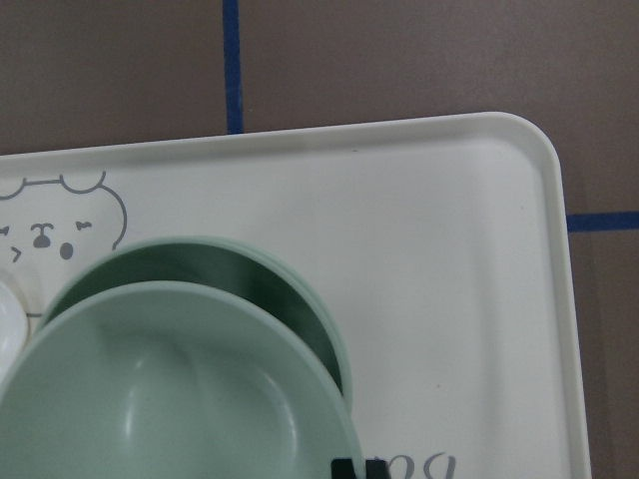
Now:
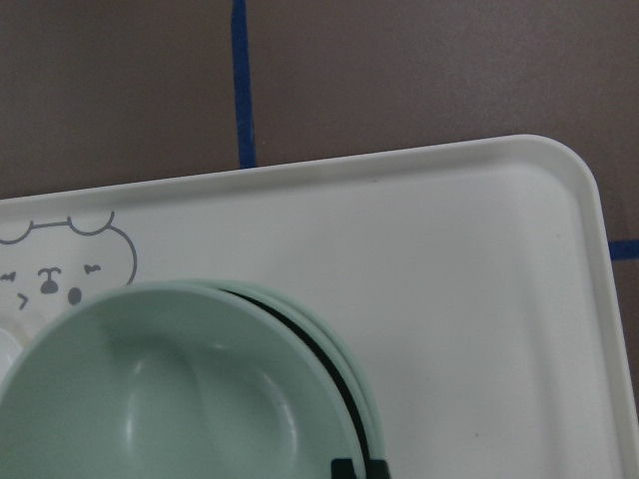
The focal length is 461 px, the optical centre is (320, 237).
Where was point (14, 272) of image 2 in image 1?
[7, 227]
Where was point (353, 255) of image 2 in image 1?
[332, 220]
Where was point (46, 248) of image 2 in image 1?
[39, 205]
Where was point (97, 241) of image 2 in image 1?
[88, 200]
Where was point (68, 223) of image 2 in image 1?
[60, 180]
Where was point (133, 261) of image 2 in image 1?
[123, 220]
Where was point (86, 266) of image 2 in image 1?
[77, 223]
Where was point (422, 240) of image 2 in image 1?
[397, 208]
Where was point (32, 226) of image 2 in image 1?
[25, 182]
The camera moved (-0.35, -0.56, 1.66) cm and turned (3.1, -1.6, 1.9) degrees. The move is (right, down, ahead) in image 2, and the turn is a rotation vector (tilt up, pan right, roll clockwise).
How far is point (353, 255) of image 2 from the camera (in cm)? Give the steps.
Match in image 1: (332, 220)
Lens distortion: small
With the camera's turn undone = (332, 220) rotated by (-3.1, 1.6, -1.9) degrees = (345, 244)
Shift in y = 244 − 255 = -11 px
Pixels from centre = 244 − 237 = 7 px
Depth = (focal length × move down − pixels from centre × move ahead) / shift = (461 × (-0.56) − 7 × 1.66) / (-11) = (-258.16 − 11.62) / (-11) = -269.78 / (-11) = 24.5 cm
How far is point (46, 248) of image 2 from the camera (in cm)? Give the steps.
Match in image 1: (39, 205)
Lens distortion: small
With the camera's turn undone = (39, 205) rotated by (-3.1, 1.6, -1.9) degrees = (56, 239)
Shift in x = 56 − 46 = 10 px
Pixels from centre = 56 − 320 = -264 px
Depth = (focal length × move right − pixels from centre × move ahead) / shift = (461 × (-0.35) − (-264) × 1.66) / 10 = (-161.35 − (-438.24)) / 10 = 276.89 / 10 = 27.7 cm
